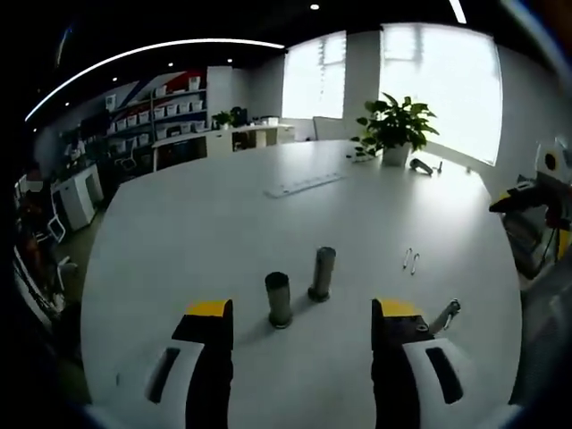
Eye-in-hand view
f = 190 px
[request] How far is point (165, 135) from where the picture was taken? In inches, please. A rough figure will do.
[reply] 135 inches.
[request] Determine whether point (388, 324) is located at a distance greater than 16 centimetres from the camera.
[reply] No.
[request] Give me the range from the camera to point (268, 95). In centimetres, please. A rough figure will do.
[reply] 402 centimetres.
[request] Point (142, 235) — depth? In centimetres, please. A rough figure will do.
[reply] 27 centimetres.
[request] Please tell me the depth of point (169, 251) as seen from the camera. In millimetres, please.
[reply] 249 millimetres.
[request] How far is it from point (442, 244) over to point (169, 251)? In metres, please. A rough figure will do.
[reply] 0.49 metres.
